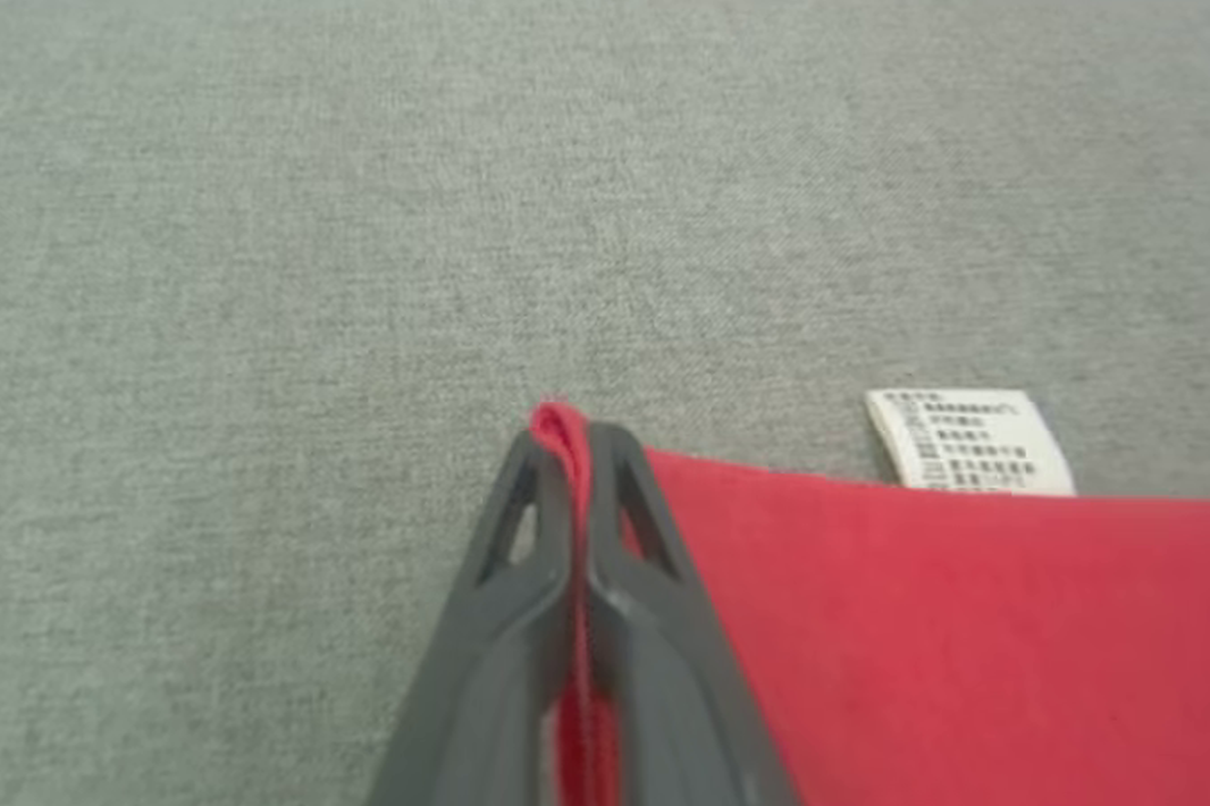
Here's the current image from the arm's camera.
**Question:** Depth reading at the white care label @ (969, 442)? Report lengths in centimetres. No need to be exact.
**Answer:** 13 centimetres.

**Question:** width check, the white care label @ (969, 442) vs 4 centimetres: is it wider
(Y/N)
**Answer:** N.

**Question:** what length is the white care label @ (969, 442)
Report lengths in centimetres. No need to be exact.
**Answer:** 3 centimetres.

